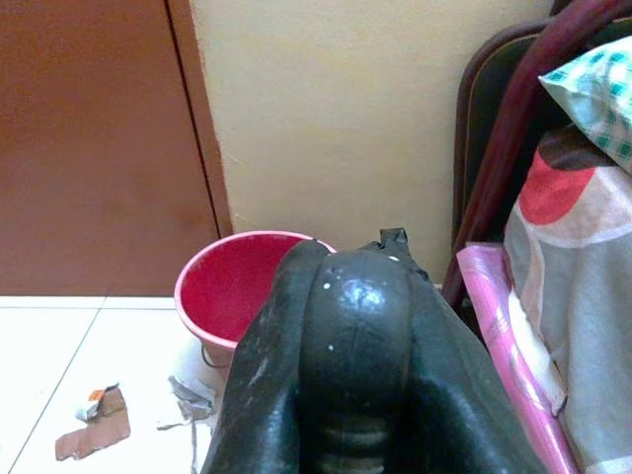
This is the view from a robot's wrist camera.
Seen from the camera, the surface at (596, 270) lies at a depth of 41.0 cm.
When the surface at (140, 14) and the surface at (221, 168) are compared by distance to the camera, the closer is the surface at (140, 14).
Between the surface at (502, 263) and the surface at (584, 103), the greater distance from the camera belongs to the surface at (502, 263).
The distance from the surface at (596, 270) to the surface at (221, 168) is 61.3 cm.
